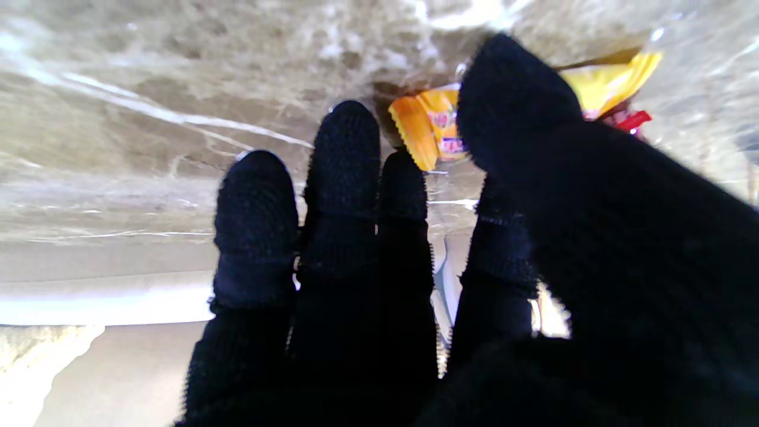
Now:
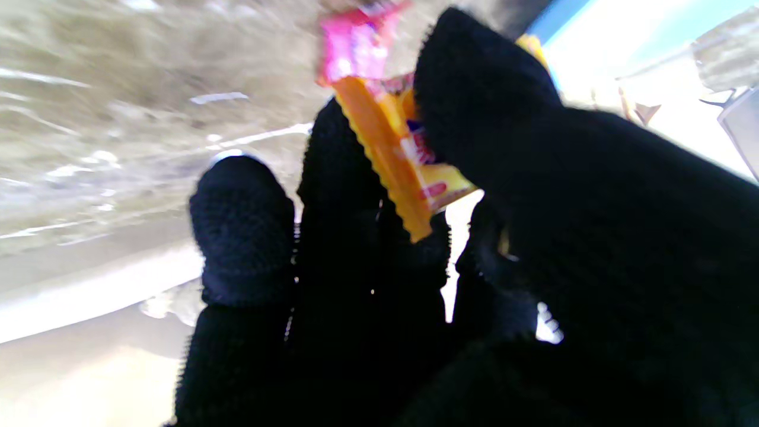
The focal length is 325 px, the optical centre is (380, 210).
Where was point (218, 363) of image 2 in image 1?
on the gripper
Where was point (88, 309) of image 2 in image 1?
[187, 312]
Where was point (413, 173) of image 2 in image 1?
moved
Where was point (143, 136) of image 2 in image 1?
hidden
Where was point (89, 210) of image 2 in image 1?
hidden
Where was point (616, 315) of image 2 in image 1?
on the gripper
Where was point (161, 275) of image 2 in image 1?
hidden
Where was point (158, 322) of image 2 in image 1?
hidden
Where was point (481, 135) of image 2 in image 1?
on the gripper
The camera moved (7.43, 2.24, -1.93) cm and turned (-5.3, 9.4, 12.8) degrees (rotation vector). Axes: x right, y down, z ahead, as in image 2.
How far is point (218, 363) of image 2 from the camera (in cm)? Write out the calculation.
Match in image 1: it moves with the camera, so can't triangulate
Depth by eye ~ 8.1 cm
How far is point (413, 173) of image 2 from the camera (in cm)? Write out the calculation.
Match in image 1: it moved, so can't triangulate
Depth by eye ~ 8.5 cm
